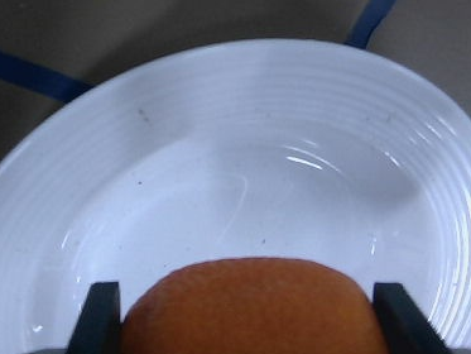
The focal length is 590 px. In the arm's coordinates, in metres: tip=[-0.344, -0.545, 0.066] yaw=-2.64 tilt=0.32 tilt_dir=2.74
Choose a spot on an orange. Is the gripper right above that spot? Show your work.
Orange: at (260, 330)
Spot straight below the gripper: (243, 312)
Offset right in the image ≈ 0.000 m
Offset up in the image ≈ 0.009 m, after correcting for the viewing angle (in raw pixels, the point is below the landing spot)
Image right, in the arm's axes = (cos(yaw), sin(yaw)) = (cos(-2.64), sin(-2.64)) = (-0.877, -0.481)
Image up, in the arm's axes = (-sin(yaw), cos(yaw)) = (0.481, -0.877)
Move = offset right × image right + offset up × image up = 0.000 × (-0.877, -0.481) + 0.009 × (0.481, -0.877) = (0.004, -0.008) m
New position = tip + move = (-0.344, -0.545) + (0.004, -0.008) = (-0.340, -0.553) m
Length of the move = √(0.004² + (-0.008)²) = 0.009 m
Lined up (within 0.02 m)? 0.009 < 0.02, so yes
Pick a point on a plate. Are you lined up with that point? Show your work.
Plate: at (260, 147)
Spot straight below the gripper: (243, 312)
Offset right in the image ≈ 0.023 m
Offset up in the image ≈ 0.021 m
Image right, in the arm's axes = (cos(yaw), sin(yaw)) = (cos(-2.64), sin(-2.64)) = (-0.877, -0.481)
Image up, in the arm's axes = (-sin(yaw), cos(yaw)) = (0.481, -0.877)
Move = offset right × image right + offset up × image up = 0.023 × (-0.877, -0.481) + 0.021 × (0.481, -0.877) = (-0.010, -0.029) m
New position = tip + move = (-0.344, -0.545) + (-0.010, -0.029) = (-0.354, -0.574) m
Length of the move = √((-0.010)² + (-0.029)²) = 0.031 m
Lined up (within 0.02 m)? 0.031 ≥ 0.02, so no
